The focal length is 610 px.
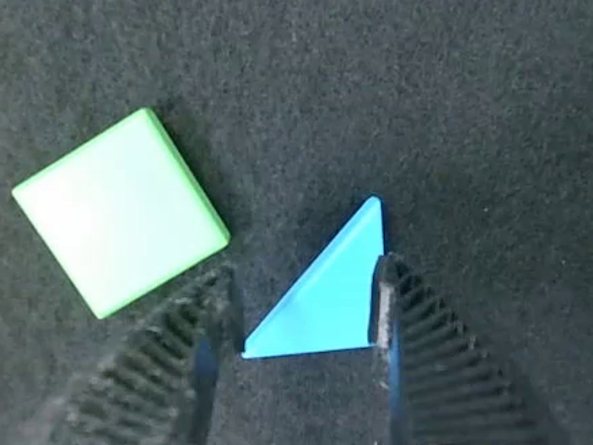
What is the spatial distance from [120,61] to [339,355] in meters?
0.087

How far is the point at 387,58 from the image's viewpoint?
139 mm

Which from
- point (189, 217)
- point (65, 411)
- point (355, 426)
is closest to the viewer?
point (65, 411)

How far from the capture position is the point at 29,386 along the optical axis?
0.151 m

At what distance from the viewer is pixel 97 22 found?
0.136 meters

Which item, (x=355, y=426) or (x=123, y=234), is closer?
(x=123, y=234)

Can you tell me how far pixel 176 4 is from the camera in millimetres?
136

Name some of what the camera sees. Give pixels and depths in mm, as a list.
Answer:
- light blue triangle [328,290]: 139 mm
- green square [120,211]: 134 mm

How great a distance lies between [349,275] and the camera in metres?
0.139

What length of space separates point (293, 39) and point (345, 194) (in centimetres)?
3.7

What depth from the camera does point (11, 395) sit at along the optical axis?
151 millimetres

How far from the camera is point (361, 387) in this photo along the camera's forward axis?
0.505 feet

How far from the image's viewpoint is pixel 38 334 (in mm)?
149

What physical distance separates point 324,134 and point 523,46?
0.049 m

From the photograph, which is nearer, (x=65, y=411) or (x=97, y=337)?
(x=65, y=411)

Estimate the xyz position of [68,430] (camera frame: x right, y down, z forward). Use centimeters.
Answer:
(-3.2, 2.9, 8.7)

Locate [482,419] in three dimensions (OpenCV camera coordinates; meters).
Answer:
(0.026, 0.028, 0.088)
